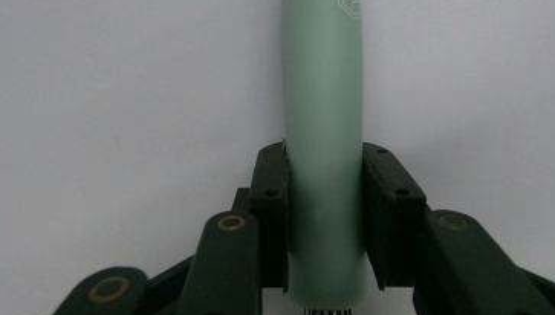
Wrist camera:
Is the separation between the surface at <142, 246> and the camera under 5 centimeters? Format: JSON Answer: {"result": false}
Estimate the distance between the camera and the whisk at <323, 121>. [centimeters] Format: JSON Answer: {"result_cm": 8.4}
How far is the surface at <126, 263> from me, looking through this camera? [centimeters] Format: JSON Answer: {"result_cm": 11.1}
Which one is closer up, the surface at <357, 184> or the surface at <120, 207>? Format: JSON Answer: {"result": "surface at <357, 184>"}
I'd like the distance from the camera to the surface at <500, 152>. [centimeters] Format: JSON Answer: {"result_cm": 11.3}
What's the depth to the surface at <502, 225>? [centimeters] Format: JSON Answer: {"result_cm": 11.1}
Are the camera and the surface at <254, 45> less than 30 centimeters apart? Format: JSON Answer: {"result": true}
